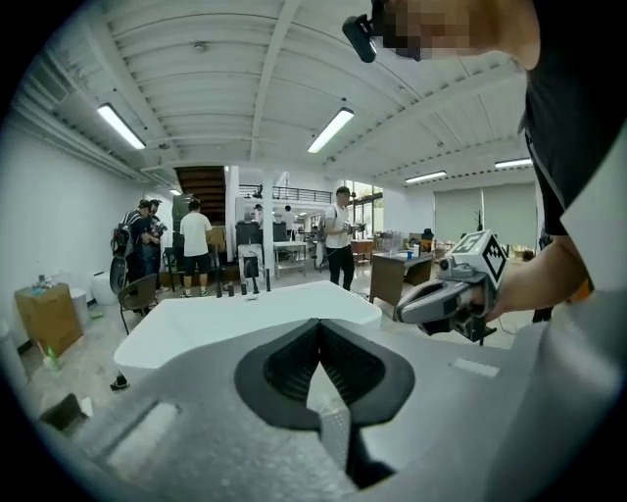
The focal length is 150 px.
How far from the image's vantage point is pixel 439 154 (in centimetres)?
242.3

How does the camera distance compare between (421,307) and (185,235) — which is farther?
(185,235)

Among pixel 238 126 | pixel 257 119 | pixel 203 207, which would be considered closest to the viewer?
pixel 257 119

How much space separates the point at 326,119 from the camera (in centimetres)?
186.6

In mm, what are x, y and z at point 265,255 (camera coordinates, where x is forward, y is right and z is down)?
(3116, -1107, 145)

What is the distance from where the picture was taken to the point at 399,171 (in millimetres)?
3679

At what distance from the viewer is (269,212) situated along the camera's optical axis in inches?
122.77

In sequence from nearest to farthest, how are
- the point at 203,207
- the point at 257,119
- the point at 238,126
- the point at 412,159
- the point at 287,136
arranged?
1. the point at 257,119
2. the point at 238,126
3. the point at 287,136
4. the point at 412,159
5. the point at 203,207

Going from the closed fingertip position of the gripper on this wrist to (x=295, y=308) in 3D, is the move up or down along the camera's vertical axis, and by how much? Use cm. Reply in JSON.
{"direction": "down", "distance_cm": 34.0}

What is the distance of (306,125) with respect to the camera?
201.8 centimetres

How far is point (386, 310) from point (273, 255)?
2451 millimetres

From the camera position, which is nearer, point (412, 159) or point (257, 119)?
point (257, 119)

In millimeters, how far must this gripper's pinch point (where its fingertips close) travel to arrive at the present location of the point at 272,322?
799

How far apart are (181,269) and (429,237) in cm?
707.7

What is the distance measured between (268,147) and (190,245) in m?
2.42

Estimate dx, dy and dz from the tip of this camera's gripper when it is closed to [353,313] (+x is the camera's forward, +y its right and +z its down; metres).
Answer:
(0.730, 0.218, 0.338)

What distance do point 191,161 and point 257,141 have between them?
1.57 m

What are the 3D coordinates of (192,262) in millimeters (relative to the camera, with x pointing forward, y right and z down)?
(2046, -2059, 226)

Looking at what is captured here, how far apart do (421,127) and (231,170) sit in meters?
3.97

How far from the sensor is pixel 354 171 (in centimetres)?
402.1

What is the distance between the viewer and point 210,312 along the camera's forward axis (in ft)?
2.67

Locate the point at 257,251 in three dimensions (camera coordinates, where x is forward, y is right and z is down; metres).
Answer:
(2.684, -1.110, 0.052)

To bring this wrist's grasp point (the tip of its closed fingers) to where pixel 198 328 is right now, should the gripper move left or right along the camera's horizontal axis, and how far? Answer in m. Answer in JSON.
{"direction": "left", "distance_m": 0.678}

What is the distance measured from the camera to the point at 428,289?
20.0 centimetres

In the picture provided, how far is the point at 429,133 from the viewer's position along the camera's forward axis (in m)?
1.83

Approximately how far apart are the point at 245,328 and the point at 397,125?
114.22 inches

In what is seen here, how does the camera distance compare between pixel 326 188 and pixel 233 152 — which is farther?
pixel 326 188
